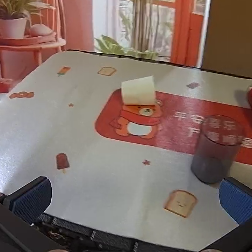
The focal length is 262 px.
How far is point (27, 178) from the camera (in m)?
0.388
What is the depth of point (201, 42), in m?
0.882
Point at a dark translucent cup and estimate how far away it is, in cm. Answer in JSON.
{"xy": [215, 151], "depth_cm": 35.8}
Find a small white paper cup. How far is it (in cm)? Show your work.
Position in the image: (138, 90)
Edge pixels: (121, 94), (155, 90)
Size in pixels = sqrt((155 - 121)^2 + (94 - 90)^2) = 34 px
Physical size: about 6.9 cm
Depth = focal length * physical size / size in pixels = 262 * 6.9 / 34 = 53.2 cm
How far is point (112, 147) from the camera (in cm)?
45.6
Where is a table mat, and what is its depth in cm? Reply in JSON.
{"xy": [103, 160], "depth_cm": 43.1}
